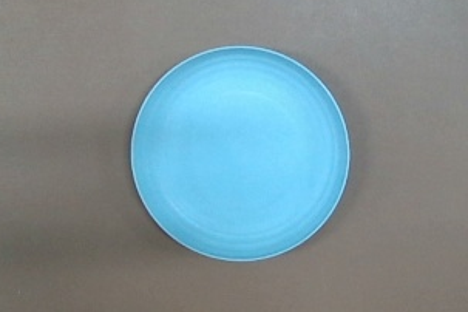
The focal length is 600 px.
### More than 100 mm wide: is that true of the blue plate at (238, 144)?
Yes

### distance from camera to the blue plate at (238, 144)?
The blue plate at (238, 144) has a depth from the camera of 565 mm.

